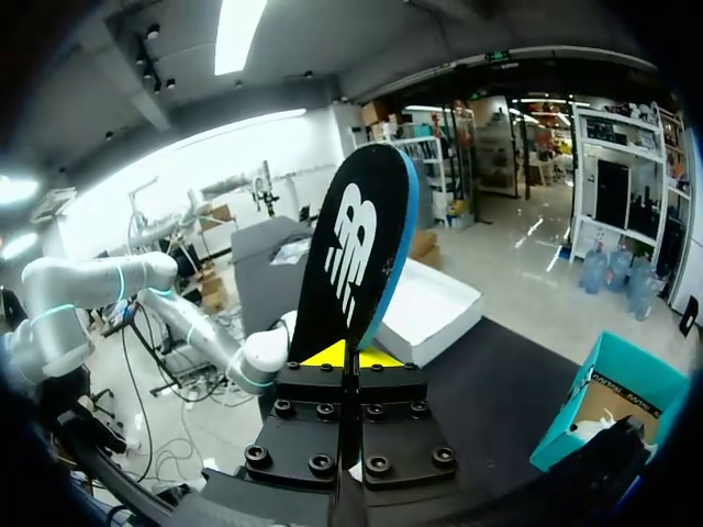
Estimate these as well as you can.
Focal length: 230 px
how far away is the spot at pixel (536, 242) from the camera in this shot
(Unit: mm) 2435 mm
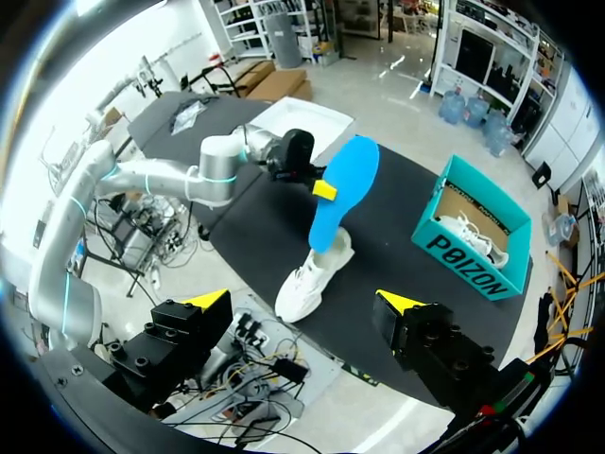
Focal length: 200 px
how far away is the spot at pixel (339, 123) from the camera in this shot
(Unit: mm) 734 mm
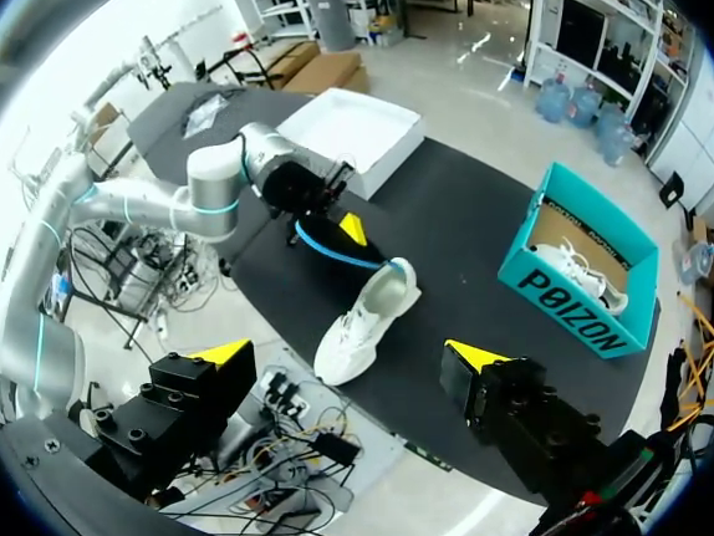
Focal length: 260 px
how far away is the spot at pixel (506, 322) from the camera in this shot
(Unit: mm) 508 mm
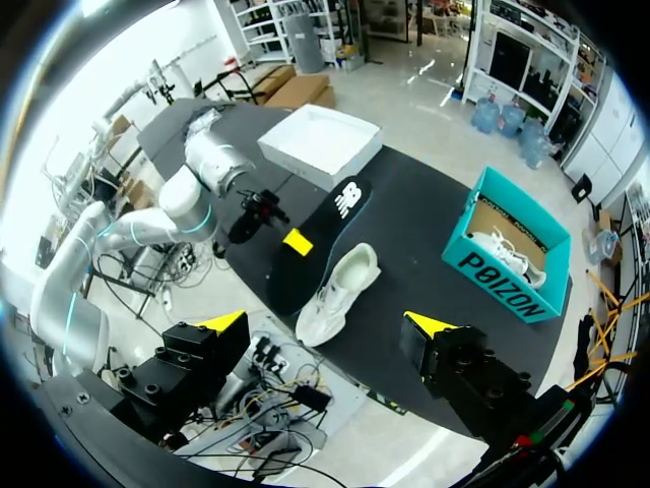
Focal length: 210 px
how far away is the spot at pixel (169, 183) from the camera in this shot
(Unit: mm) 362 mm
